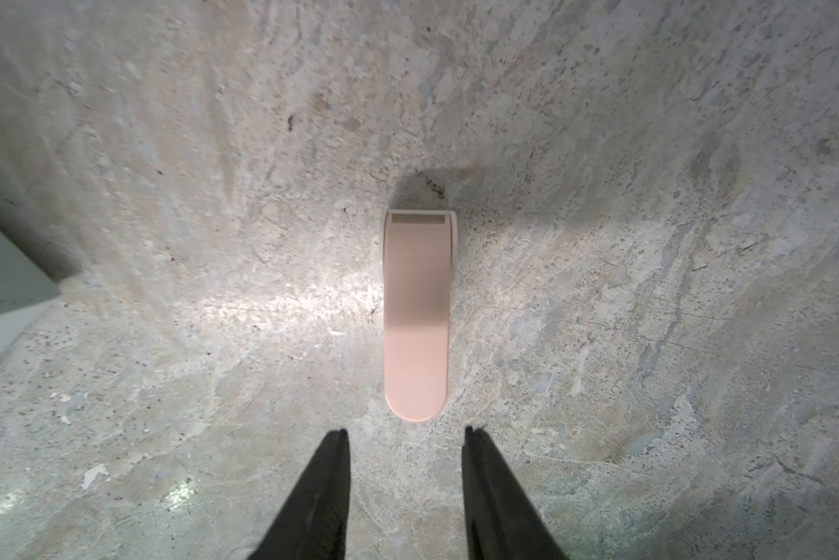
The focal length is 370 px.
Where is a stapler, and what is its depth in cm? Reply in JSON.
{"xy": [416, 315], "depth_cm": 12.3}
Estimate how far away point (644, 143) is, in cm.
14.1
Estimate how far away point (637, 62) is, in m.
0.133
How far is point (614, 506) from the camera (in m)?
0.194
